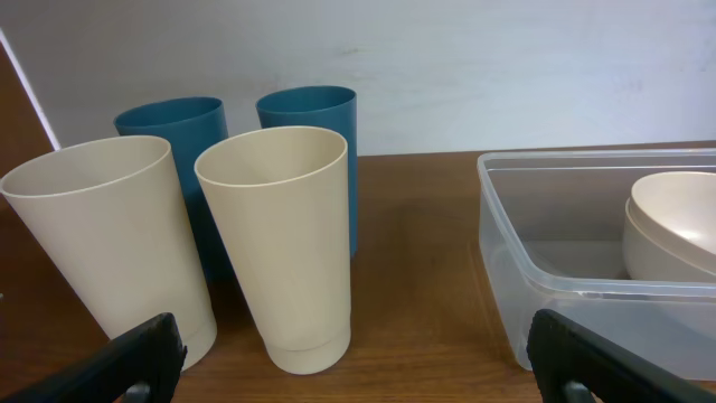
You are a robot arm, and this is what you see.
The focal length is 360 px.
Given the bowl @ column 672, row 206 and the blue cup @ column 185, row 121, the object more distant from the gripper's fingertips is the bowl.
Toward the blue cup @ column 185, row 121, the container @ column 555, row 194 must move in the image in this vertical direction: up.
Since the blue cup @ column 185, row 121 won't move, the container @ column 555, row 194 must go to the left in the image to meet it.
